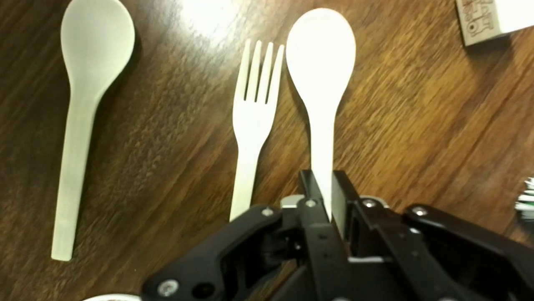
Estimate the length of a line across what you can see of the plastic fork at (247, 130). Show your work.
Actual span ≈ 2.1 cm
Opposite edges: (233, 128), (269, 134)
Span in pixels = sqrt((269 - 233)^2 + (134 - 128)^2) = 36 px
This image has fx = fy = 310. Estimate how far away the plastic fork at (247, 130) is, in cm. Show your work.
Depth = focal length * actual span / span in pixels = 310 * 2.1 / 36 = 18.1 cm
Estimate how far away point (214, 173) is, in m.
0.18
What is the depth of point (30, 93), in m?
0.17
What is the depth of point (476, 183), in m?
0.20
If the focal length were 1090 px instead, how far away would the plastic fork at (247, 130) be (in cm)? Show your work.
Depth = focal length * actual span / span in pixels = 1090 * 2.1 / 36 = 63.6 cm
